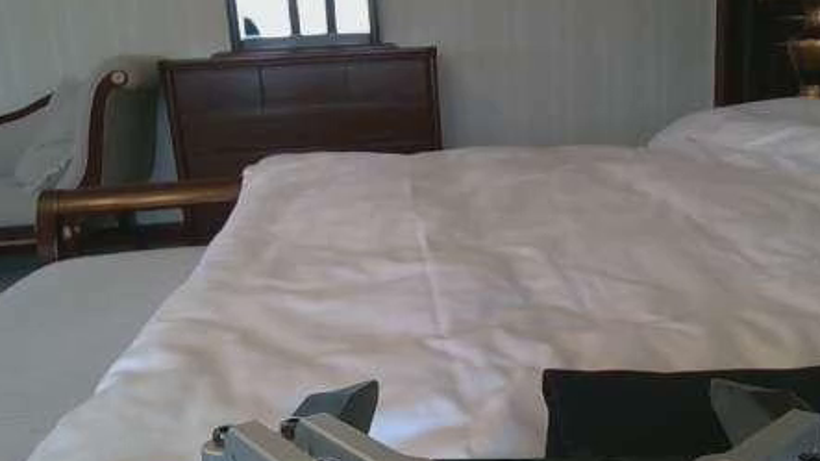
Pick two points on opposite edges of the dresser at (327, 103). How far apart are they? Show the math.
Physical size: about 112.3 cm
Edge pixels: (170, 122), (435, 90)
Apparent size = sqrt((435 - 170)^2 + (122 - 90)^2) = 267 px
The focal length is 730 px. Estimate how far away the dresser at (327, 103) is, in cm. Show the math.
Depth = focal length * physical size / apparent size = 730 * 112.3 / 267 = 307.0 cm
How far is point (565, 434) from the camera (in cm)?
42.2
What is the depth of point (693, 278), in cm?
79.3
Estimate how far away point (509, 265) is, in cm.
82.6
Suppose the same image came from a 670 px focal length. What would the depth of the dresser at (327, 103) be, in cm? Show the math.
Depth = focal length * physical size / apparent size = 670 * 112.3 / 267 = 281.8 cm
